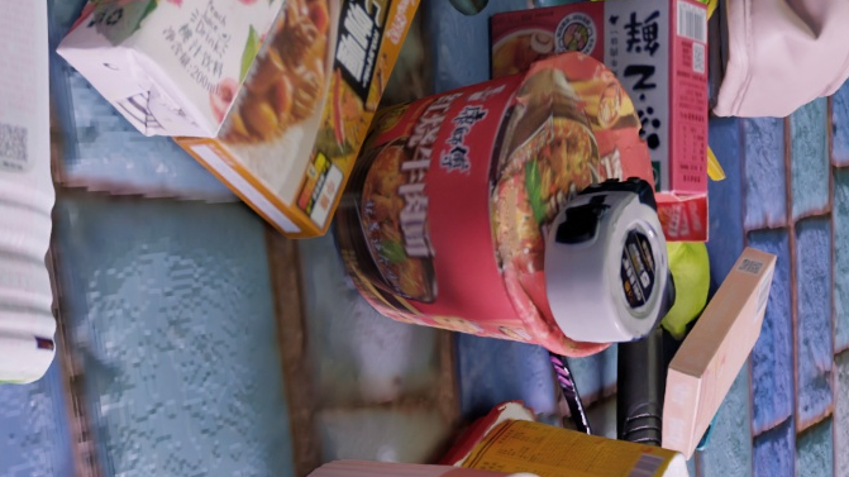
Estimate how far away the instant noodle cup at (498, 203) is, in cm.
55.7
